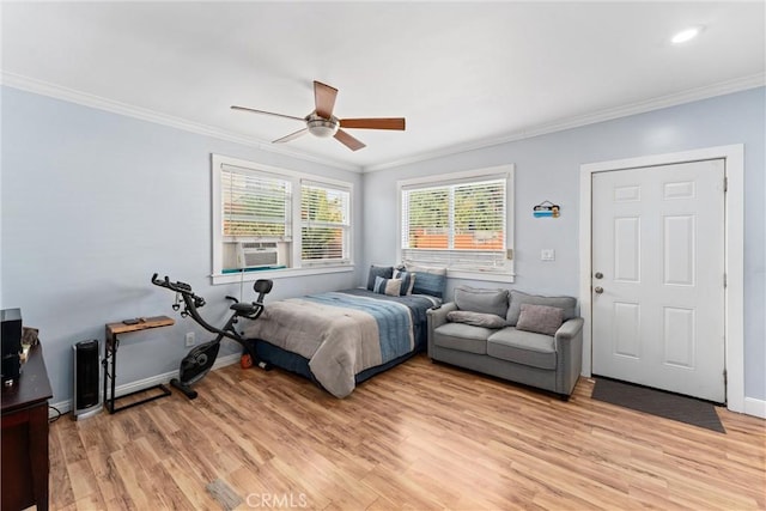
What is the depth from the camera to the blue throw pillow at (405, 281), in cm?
446.1
